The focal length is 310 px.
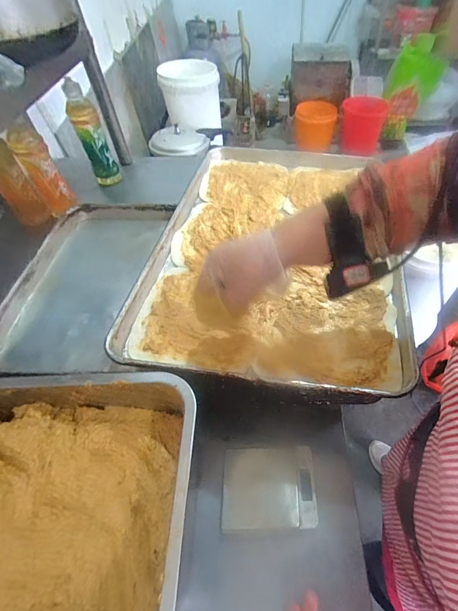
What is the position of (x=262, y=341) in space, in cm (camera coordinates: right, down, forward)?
(5.1, 5.3, 43.1)

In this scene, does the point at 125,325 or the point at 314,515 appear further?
the point at 125,325

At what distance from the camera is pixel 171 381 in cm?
36.8

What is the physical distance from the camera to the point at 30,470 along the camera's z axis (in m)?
0.349

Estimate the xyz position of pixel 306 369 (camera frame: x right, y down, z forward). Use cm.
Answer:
(10.4, 8.6, 39.3)

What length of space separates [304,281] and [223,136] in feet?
5.157

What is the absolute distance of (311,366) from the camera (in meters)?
0.395

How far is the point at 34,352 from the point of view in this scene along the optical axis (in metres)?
0.510

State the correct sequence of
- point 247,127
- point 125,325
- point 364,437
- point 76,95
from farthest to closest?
1. point 247,127
2. point 364,437
3. point 76,95
4. point 125,325

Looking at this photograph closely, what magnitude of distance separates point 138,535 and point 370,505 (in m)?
0.955

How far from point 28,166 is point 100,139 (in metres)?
0.201

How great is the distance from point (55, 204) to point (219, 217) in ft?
1.486

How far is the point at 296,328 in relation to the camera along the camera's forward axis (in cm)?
44.1

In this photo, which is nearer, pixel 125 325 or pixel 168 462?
pixel 168 462

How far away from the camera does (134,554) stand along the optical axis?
323 mm

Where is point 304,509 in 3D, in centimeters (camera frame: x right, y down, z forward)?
(10.0, 26.9, 37.0)

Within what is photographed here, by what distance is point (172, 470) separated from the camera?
0.367 metres

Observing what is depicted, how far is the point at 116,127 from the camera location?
1.036 metres

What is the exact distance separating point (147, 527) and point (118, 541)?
3.0 cm

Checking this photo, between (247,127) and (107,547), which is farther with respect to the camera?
(247,127)

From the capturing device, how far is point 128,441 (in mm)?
391

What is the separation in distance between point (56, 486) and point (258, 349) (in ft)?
0.895

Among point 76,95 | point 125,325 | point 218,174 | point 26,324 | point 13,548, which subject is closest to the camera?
point 13,548
